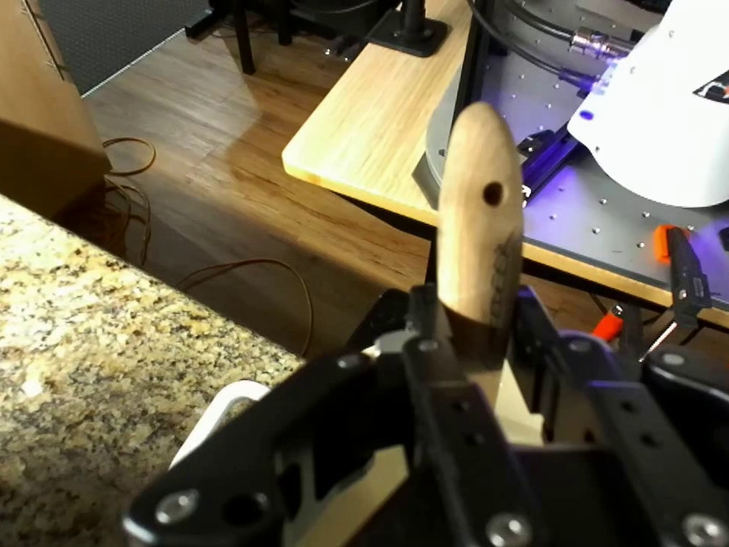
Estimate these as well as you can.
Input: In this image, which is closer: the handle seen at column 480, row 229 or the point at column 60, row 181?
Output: the handle seen at column 480, row 229
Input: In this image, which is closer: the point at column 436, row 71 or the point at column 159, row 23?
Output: the point at column 436, row 71
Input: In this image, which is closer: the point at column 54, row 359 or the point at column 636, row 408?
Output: the point at column 636, row 408
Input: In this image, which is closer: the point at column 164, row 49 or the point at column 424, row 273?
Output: the point at column 424, row 273
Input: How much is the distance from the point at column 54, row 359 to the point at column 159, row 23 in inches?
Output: roughly 85.5 in
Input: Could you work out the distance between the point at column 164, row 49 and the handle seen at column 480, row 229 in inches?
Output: roughly 92.5 in
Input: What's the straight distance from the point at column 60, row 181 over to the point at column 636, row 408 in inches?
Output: roughly 67.0 in
